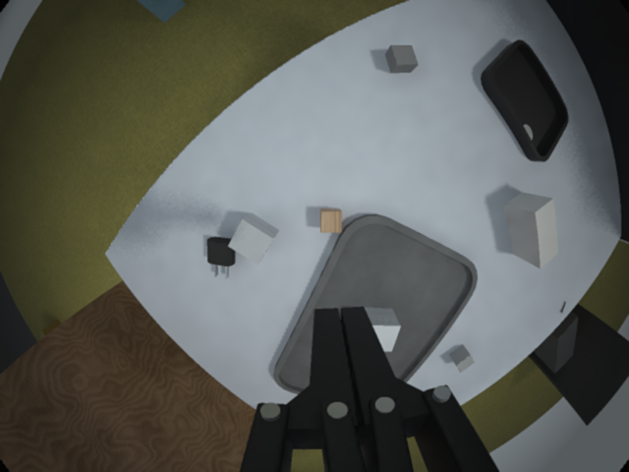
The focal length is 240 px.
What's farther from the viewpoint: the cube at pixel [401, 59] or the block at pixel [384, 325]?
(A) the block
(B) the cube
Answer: (A) the block
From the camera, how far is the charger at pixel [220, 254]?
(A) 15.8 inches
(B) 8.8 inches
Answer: (B) 8.8 inches
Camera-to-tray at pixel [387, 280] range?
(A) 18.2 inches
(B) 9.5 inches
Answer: (B) 9.5 inches
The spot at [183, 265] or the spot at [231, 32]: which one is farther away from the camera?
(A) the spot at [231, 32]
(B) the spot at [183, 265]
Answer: (A) the spot at [231, 32]
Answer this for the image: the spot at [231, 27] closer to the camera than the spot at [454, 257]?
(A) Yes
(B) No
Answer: (B) No
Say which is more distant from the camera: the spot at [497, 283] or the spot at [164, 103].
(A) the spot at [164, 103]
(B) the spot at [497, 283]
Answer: (A) the spot at [164, 103]
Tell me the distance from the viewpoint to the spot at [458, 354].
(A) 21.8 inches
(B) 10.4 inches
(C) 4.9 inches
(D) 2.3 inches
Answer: (B) 10.4 inches
